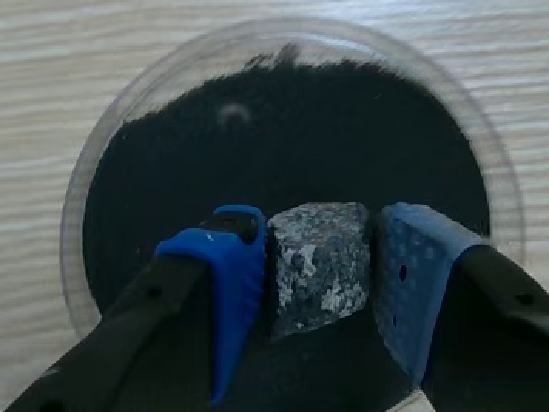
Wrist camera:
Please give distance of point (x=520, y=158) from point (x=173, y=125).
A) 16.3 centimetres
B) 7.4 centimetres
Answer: B) 7.4 centimetres
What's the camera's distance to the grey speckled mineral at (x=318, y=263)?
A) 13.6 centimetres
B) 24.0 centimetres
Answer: A) 13.6 centimetres
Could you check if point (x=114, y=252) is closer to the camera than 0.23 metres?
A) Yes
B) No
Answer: A) Yes
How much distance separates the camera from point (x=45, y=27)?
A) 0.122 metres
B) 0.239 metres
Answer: A) 0.122 metres
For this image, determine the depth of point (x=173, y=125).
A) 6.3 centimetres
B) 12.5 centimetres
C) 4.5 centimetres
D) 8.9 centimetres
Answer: B) 12.5 centimetres
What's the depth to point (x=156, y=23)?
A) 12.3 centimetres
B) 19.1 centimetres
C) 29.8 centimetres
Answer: A) 12.3 centimetres
